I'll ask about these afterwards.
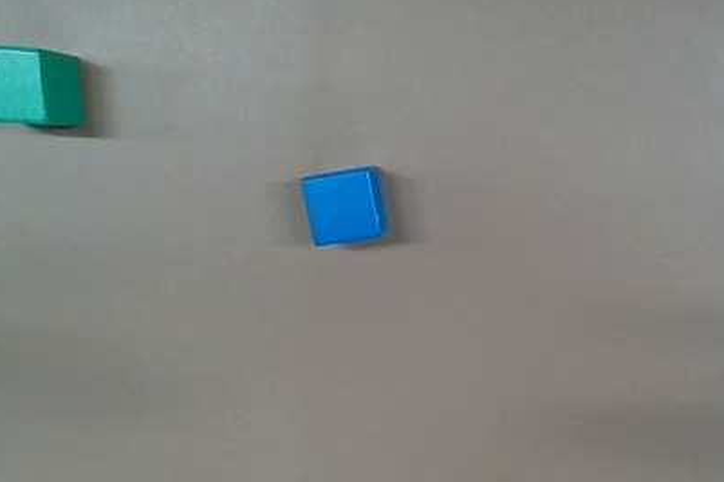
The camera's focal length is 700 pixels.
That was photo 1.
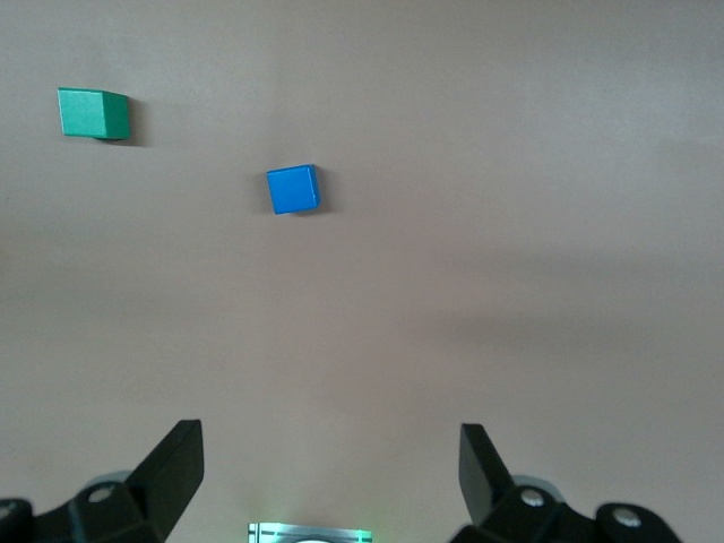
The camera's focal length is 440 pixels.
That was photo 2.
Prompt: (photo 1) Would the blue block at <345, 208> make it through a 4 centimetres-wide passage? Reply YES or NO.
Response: NO

